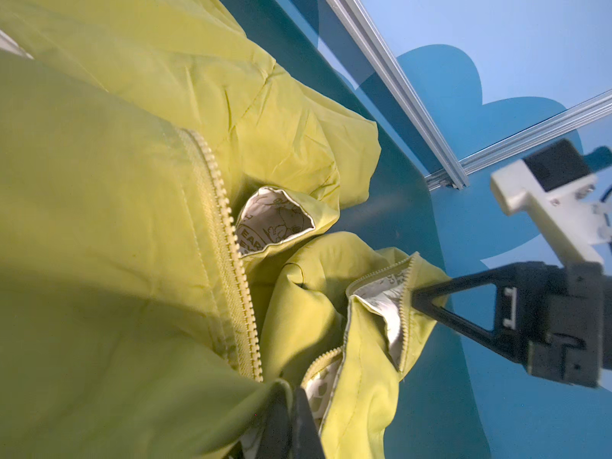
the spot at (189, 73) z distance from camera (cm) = 16.6
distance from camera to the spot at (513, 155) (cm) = 70.6
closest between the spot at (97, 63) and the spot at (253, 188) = spot at (97, 63)
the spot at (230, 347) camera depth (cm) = 11.2
